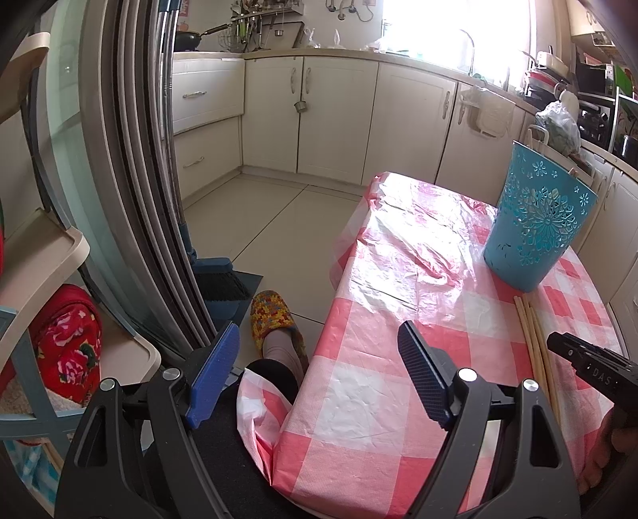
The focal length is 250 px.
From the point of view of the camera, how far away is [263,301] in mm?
615

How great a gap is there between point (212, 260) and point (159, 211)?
0.268 m

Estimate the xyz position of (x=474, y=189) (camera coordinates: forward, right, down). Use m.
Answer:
(1.021, 0.792, -0.350)

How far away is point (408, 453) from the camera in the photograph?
106mm

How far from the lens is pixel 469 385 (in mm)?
62

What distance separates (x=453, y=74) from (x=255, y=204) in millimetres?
1159

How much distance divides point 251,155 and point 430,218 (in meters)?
1.295

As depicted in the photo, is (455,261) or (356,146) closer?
(455,261)

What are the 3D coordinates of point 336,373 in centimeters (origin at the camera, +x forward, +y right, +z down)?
(14.9, 1.3, 7.5)

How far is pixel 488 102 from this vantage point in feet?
2.145

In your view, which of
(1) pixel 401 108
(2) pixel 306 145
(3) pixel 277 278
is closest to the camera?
(3) pixel 277 278

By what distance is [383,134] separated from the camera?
3.434 ft

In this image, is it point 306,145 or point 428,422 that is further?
point 306,145

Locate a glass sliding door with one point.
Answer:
[120,180]

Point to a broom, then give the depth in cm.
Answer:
(219, 276), 51.4 cm

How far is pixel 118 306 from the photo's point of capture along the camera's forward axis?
41.8cm

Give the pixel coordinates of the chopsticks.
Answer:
[532, 339]

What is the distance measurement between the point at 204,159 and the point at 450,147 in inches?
47.76

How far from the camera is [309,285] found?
81.2 cm

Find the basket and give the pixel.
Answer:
[534, 224]

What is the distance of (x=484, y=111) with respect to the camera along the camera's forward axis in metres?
0.693
